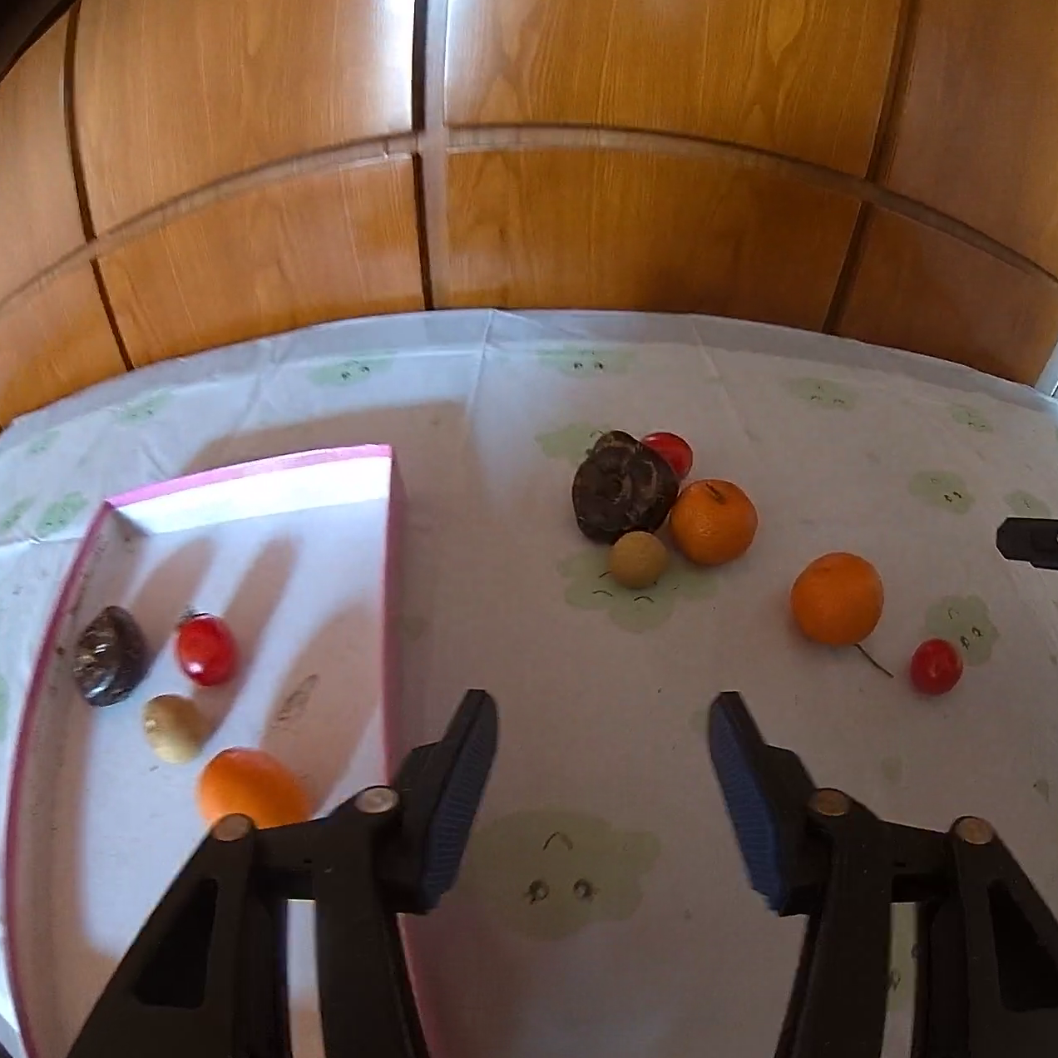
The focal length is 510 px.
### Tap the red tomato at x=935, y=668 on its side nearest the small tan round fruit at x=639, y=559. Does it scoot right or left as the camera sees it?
right

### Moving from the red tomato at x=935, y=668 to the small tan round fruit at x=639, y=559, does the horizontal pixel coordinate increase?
no

